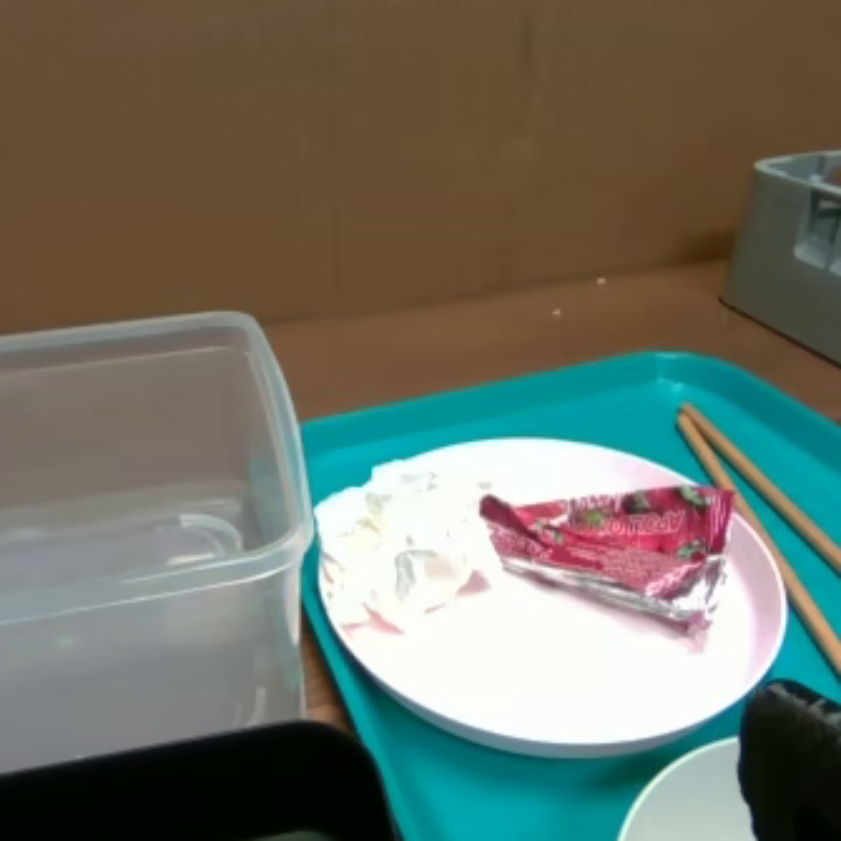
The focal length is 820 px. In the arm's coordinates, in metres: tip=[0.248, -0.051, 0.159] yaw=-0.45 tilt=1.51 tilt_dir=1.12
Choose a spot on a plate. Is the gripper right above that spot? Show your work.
Plate: pixel (541, 671)
Going straight down, the gripper lands: below the image
Error right in the image ≈ 0.066 m
Error up in the image ≈ 0.156 m
Image right, in the arm's axes = (cos(yaw), sin(yaw)) = (cos(-0.45), sin(-0.45)) = (0.900, -0.435)
Image up, in the arm's axes = (-sin(yaw), cos(yaw)) = (0.435, 0.900)
Move = error right · image right + error up · image up = 0.066 · (0.900, -0.435) + 0.156 · (0.435, 0.900) = (0.127, 0.112) m
New position = tip + move = (0.248, -0.051) + (0.127, 0.112) = (0.375, 0.061) m
Distance to move = √(0.127² + 0.112²) = 0.169 m
Lined up (within 0.02 m)? 0.169 ≥ 0.02, so no
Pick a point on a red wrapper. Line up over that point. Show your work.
Red wrapper: pixel (631, 548)
Going straight down, the gripper lands: below the image
Error right in the image ≈ 0.106 m
Error up in the image ≈ 0.194 m
Image right, in the arm's axes = (cos(yaw), sin(yaw)) = (cos(-0.45), sin(-0.45)) = (0.900, -0.435)
Image up, in the arm's axes = (-sin(yaw), cos(yaw)) = (0.435, 0.900)
Move = error right · image right + error up · image up = 0.106 · (0.900, -0.435) + 0.194 · (0.435, 0.900) = (0.180, 0.128) m
New position = tip + move = (0.248, -0.051) + (0.180, 0.128) = (0.428, 0.077) m
Distance to move = √(0.180² + 0.128²) = 0.221 m
Lined up before moving (within 0.02 m)? 0.221 ≥ 0.02, so no
